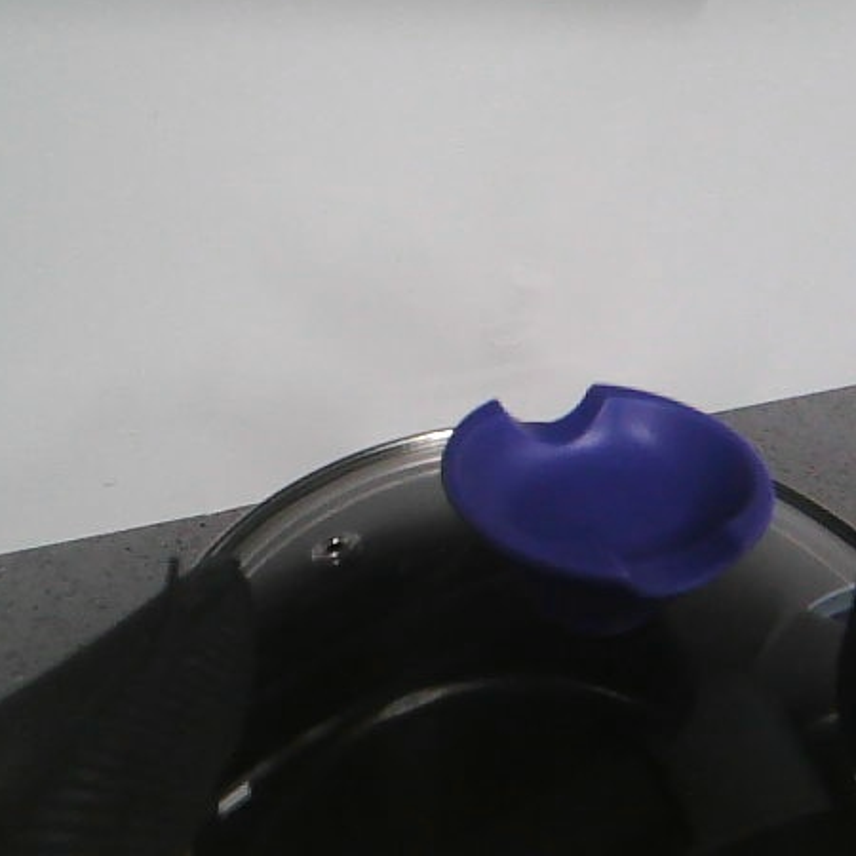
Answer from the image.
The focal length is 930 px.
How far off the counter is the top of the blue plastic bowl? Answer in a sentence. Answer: It reaches 19.4 centimeters.
